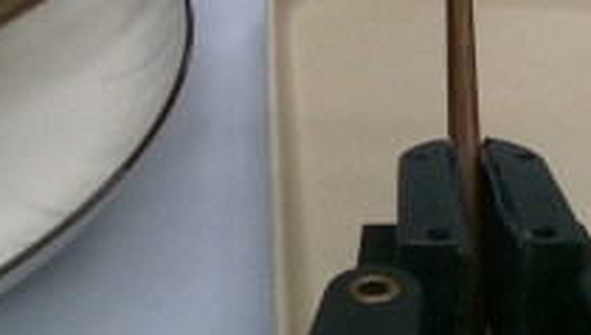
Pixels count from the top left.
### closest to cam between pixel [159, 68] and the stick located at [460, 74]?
Going with the stick located at [460, 74].

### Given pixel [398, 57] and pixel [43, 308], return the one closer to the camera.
Closer: pixel [43, 308]

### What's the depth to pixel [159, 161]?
Roughly 17.8 centimetres from the viewpoint.

